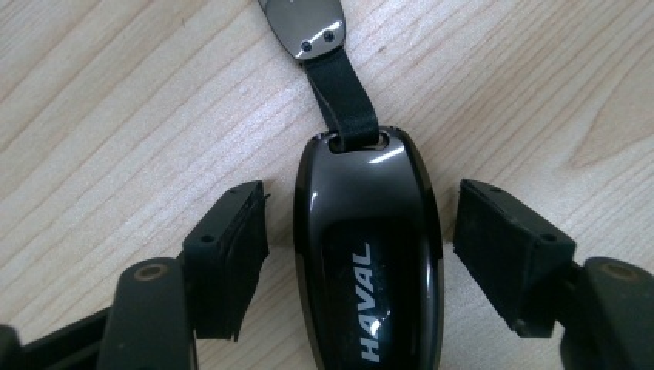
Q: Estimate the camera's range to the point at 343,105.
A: 3.5 inches.
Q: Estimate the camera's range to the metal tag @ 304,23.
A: 3.6 inches.
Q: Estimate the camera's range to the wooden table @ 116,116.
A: 4.2 inches.
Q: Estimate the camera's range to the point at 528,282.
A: 2.6 inches.
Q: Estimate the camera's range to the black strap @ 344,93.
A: 3.5 inches.
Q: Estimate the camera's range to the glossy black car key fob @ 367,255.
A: 3.5 inches.
